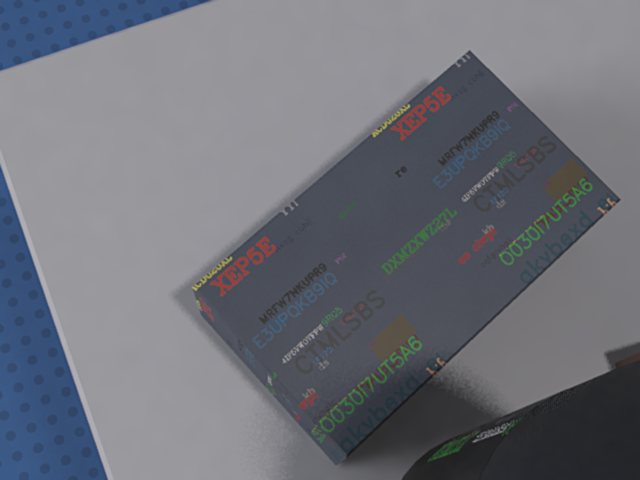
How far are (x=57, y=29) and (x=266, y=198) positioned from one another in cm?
85.7

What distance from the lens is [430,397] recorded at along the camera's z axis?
1.204 ft

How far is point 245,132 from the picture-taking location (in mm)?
390

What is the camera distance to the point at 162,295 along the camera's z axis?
0.37 metres

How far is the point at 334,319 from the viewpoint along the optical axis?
323 mm

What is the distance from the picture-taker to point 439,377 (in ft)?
1.21

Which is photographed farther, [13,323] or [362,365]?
[13,323]

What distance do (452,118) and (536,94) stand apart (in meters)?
0.07

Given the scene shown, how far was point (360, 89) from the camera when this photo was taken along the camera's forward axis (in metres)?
0.40

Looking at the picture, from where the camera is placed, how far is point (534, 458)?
177mm

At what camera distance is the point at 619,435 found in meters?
0.16

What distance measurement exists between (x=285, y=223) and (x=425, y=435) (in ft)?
0.31

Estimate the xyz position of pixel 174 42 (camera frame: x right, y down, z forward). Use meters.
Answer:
(-0.057, -0.077, 0.398)

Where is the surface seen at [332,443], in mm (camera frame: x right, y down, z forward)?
(4, 63, 314)

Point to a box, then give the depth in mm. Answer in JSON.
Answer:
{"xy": [401, 255], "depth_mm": 330}

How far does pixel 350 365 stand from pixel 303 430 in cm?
5.3

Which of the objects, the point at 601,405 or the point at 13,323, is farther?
the point at 13,323

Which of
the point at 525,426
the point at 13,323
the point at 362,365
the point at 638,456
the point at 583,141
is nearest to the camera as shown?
the point at 638,456
